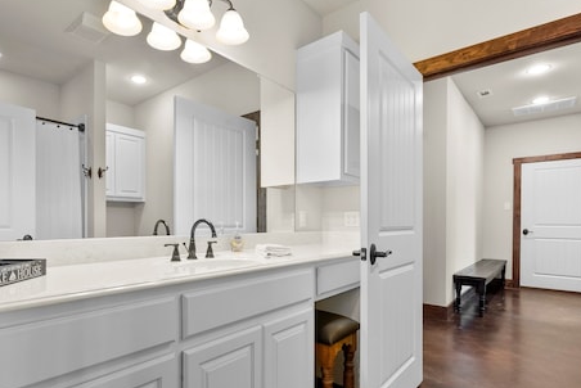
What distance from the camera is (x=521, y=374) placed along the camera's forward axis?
2.51 metres

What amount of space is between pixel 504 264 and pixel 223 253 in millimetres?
5260

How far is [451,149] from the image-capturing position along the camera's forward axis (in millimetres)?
4385

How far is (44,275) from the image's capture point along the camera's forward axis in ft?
3.12

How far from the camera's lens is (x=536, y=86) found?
15.5 feet

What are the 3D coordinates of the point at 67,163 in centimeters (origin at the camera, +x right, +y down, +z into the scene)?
(-88, -12, 128)

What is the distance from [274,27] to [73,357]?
7.29 feet

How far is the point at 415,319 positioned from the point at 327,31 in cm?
219

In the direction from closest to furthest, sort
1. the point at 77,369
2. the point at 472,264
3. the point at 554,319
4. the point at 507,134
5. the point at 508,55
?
1. the point at 77,369
2. the point at 508,55
3. the point at 554,319
4. the point at 472,264
5. the point at 507,134

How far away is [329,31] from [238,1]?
97 cm

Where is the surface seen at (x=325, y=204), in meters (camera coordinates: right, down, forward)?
(0.25, 0.09, 2.68)

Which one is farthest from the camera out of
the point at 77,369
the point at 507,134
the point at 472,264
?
the point at 507,134

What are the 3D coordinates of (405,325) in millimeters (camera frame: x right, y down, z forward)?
(637, 752, 2003)

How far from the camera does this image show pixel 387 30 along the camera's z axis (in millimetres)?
2585

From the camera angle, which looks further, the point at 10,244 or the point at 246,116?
the point at 246,116

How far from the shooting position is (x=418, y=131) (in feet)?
7.49

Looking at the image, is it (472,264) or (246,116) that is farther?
(472,264)

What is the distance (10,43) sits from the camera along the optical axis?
1.17 meters

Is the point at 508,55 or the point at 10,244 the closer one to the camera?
the point at 10,244

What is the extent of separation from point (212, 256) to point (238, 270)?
57 centimetres

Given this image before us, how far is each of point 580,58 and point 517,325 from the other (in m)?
2.74

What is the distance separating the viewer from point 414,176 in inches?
85.9

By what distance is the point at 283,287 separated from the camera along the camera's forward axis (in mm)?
1335
